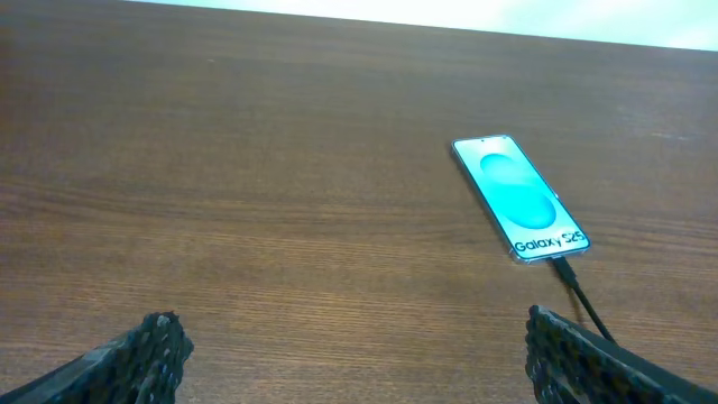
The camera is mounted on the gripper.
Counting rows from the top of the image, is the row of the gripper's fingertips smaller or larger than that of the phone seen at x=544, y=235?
The row number is larger for the gripper's fingertips.
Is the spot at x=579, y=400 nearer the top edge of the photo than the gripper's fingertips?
No.
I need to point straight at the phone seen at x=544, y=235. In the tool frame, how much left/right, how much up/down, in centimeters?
Go 15.6 cm to the right and 8.7 cm down.
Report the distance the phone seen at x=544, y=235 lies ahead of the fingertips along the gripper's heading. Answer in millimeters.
Roughly 192 mm.
